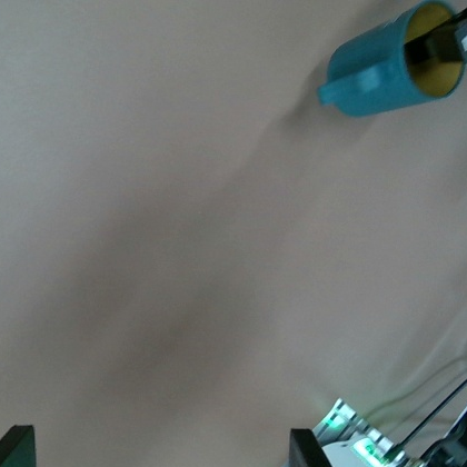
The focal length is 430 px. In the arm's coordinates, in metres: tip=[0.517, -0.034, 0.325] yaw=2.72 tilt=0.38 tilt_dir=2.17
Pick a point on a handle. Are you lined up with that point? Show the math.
Handle: at (367, 80)
Where the gripper would land: (83, 251)
Gap right in the picture ≈ 0.296 m
Gap up in the picture ≈ 0.170 m
Picture right, in the arm's axes = (cos(yaw), sin(yaw)) = (cos(2.72), sin(2.72)) = (-0.912, 0.409)
Picture up, in the arm's axes = (-sin(yaw), cos(yaw)) = (-0.409, -0.912)
Move = gap right · picture right + gap up · picture up = 0.296 · (-0.912, 0.409) + 0.170 · (-0.409, -0.912) = (-0.339, -0.034) m
Goal = tip + move = (0.517, -0.034) + (-0.339, -0.034) = (0.178, -0.068) m
Distance to move = √((-0.339)² + (-0.034)²) = 0.341 m
Lined up (within 0.02 m)? 0.341 ≥ 0.02, so no
